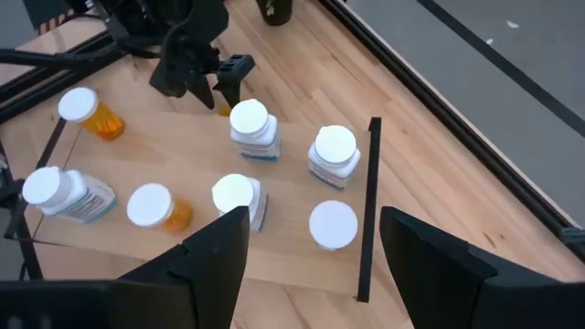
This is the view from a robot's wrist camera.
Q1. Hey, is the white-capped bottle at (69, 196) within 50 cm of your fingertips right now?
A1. Yep.

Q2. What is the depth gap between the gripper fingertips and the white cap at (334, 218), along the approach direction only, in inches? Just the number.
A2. 5.8

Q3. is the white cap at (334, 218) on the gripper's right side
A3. Yep.

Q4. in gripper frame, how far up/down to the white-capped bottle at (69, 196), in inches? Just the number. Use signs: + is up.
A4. -3.3

